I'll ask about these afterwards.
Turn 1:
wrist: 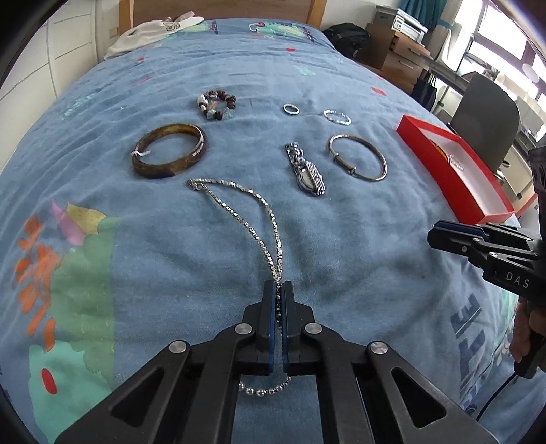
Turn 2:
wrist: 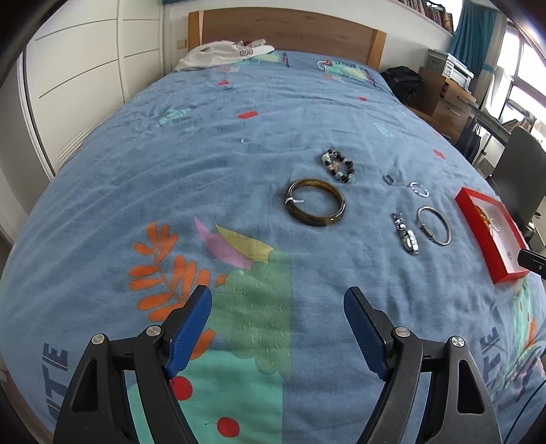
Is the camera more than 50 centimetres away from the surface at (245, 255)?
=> No.
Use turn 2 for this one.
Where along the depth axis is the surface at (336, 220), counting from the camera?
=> 23.9 centimetres.
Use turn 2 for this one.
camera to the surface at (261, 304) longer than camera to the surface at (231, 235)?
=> No.
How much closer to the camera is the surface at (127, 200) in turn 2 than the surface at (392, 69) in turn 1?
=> 92.1 centimetres.
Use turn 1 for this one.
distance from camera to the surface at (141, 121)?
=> 18.7 centimetres.
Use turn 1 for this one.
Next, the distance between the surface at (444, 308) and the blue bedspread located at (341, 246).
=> 11.7 centimetres.
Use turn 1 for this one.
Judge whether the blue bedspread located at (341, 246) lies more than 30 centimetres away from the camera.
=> No.
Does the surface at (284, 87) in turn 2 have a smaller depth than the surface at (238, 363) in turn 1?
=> No.
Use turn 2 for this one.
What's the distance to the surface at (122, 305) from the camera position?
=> 15.8 centimetres.
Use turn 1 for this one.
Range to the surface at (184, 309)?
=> 11.2 centimetres.
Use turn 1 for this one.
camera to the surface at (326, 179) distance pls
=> 18.1 centimetres.
